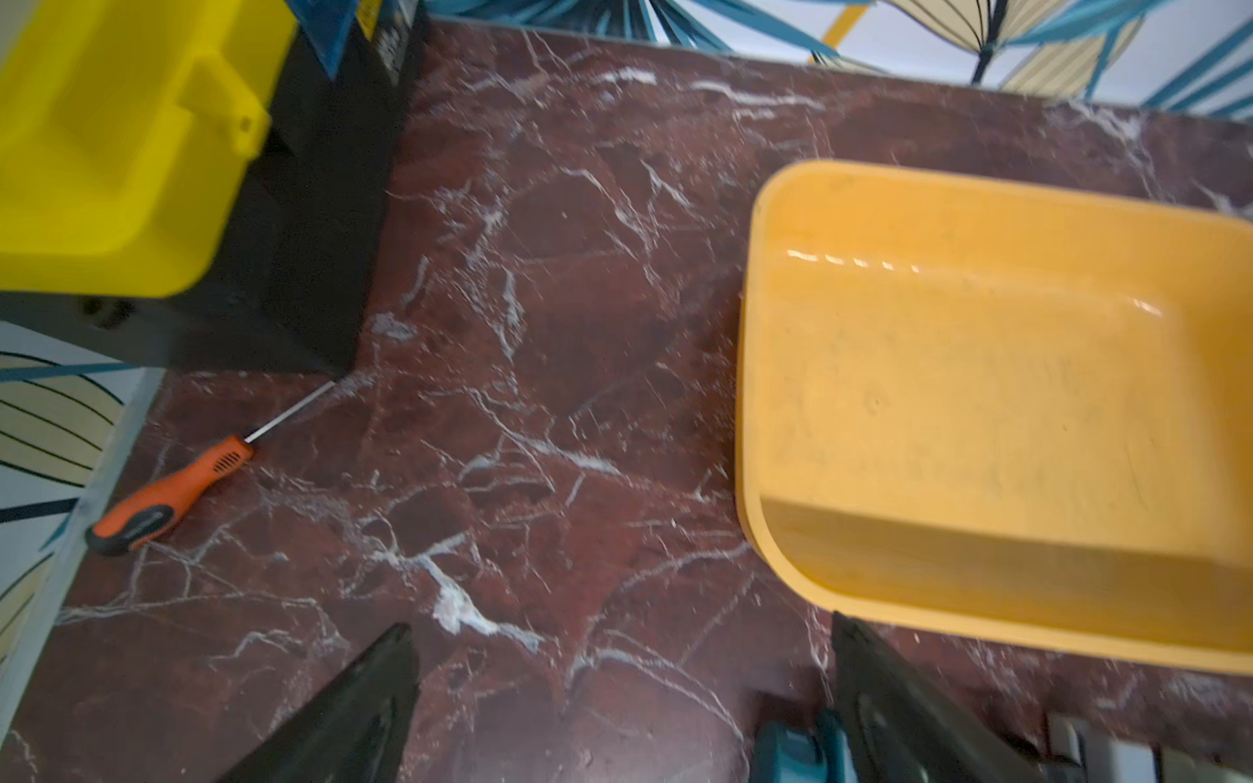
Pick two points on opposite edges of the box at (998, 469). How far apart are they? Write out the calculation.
Physical span ≈ 26.1 cm
Endpoints: (978, 637), (1034, 185)
Apparent span = √((1034 − 978)² + (637 − 185)²) = 455 px
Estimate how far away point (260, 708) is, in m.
0.24
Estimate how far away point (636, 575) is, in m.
0.27
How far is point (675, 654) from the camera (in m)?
0.26
